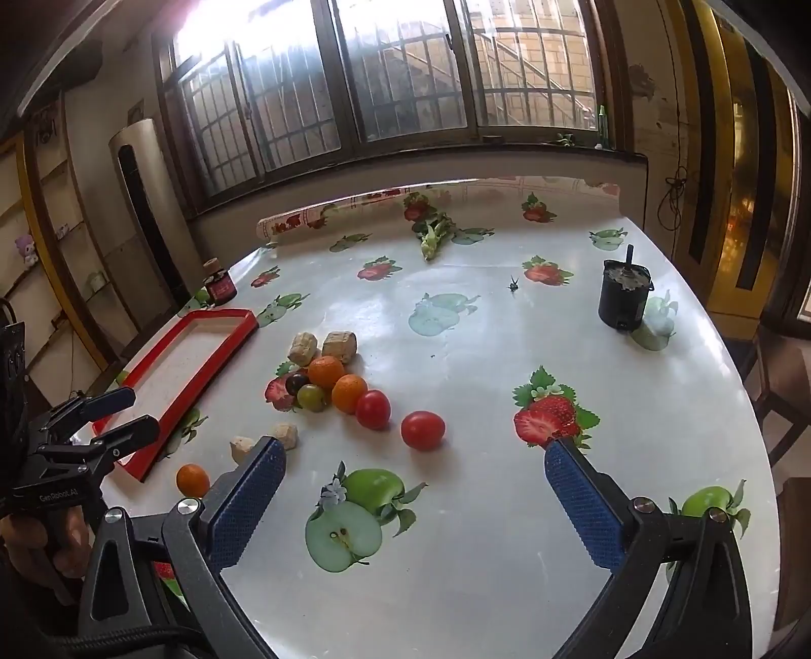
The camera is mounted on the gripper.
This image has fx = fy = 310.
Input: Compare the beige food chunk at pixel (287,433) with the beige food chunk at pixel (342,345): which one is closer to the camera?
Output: the beige food chunk at pixel (287,433)
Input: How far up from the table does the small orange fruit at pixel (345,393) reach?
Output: 2.8 cm
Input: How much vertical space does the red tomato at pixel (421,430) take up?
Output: 2.2 cm
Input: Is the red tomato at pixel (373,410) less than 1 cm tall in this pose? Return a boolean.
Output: false
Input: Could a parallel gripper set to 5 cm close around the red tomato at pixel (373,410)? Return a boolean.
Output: true
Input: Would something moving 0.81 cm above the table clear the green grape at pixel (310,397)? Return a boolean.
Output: false
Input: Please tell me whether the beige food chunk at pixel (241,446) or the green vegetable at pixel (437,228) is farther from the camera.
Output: the green vegetable
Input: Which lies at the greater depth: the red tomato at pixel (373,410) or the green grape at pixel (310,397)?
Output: the green grape
